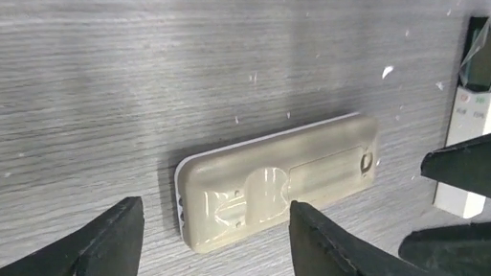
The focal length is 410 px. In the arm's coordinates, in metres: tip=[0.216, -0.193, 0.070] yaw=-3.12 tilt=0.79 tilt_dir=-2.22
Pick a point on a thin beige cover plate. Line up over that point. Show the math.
Thin beige cover plate: pixel (307, 164)
Where the gripper would land: (151, 169)
Offset right in the picture ≈ 0.079 m
Offset up in the picture ≈ -0.004 m
Picture right, in the arm's axes = (cos(yaw), sin(yaw)) = (cos(-3.12), sin(-3.12)) = (-1.000, -0.022)
Picture up, in the arm's axes = (-sin(yaw), cos(yaw)) = (0.022, -1.000)
Move = offset right × picture right + offset up × picture up = 0.079 × (-1.000, -0.022) + (-0.004) × (0.022, -1.000) = (-0.079, 0.002) m
Goal = tip + move = (0.216, -0.193) + (-0.079, 0.002) = (0.137, -0.191) m
Distance to move = √((-0.079)² + 0.002²) = 0.079 m
Already lined up (within 0.02 m)? 0.079 ≥ 0.02, so no
